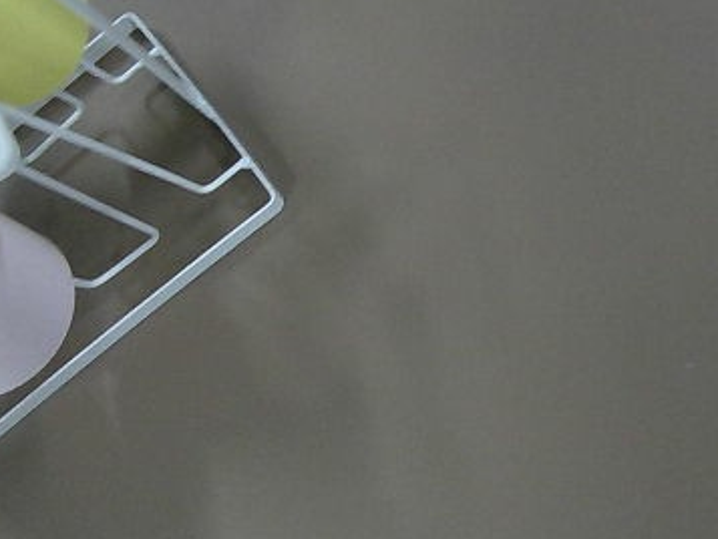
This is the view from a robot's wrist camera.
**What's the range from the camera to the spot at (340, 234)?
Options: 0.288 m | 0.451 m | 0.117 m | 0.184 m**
0.451 m

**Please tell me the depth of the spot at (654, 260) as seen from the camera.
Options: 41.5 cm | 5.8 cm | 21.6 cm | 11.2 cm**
41.5 cm

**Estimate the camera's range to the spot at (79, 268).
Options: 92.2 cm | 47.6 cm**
47.6 cm

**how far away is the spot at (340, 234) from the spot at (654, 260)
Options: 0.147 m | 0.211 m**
0.147 m

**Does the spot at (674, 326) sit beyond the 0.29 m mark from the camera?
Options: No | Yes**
Yes

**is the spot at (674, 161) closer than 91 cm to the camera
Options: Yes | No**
Yes

